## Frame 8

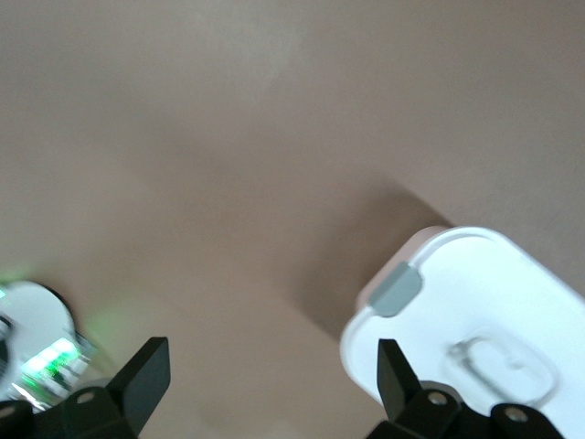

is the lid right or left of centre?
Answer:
Right
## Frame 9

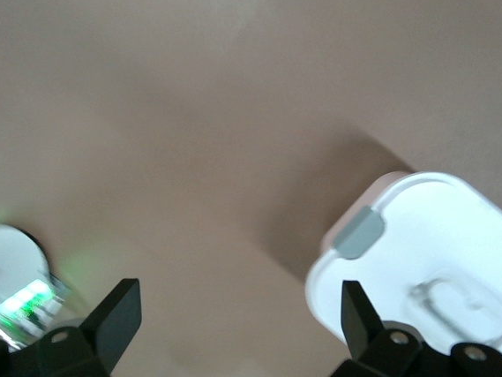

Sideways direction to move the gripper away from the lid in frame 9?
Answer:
Left
